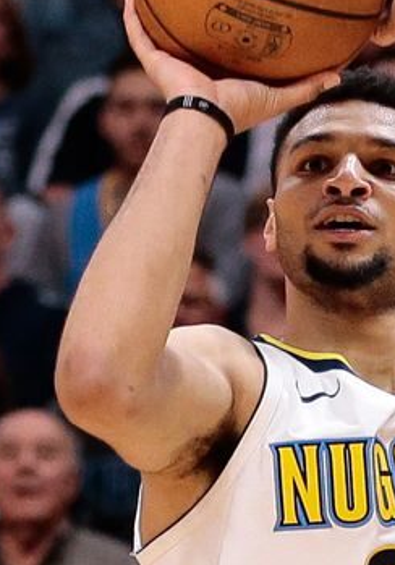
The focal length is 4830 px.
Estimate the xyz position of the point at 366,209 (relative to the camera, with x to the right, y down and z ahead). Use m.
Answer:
(0.27, -0.11, 7.61)

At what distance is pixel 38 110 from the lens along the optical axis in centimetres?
2180

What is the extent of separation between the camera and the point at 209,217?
63.5ft

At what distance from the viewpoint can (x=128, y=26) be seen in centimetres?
770

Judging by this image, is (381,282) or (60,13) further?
(60,13)

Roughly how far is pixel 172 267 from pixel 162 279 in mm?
41

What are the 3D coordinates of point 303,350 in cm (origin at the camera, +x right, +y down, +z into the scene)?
(17, 11, 773)

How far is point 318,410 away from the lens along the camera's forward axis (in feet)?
24.1

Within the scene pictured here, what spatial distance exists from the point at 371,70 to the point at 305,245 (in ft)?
1.86

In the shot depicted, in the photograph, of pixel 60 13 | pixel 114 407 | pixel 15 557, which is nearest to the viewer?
pixel 114 407

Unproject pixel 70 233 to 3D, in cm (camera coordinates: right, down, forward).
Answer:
(-52, -20, 1988)

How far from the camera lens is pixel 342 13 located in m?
7.58

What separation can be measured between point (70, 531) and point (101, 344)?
29.7 feet

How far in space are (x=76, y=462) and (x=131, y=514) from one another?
103 cm

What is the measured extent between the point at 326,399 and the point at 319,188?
43 cm

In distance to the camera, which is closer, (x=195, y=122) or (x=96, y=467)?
(x=195, y=122)

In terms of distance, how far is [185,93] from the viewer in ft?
24.3

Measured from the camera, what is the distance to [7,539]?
629 inches

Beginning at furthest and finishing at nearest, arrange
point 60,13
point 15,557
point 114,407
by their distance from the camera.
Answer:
point 60,13, point 15,557, point 114,407

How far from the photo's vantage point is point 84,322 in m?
6.88

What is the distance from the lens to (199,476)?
7266mm

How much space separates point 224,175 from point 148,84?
48cm
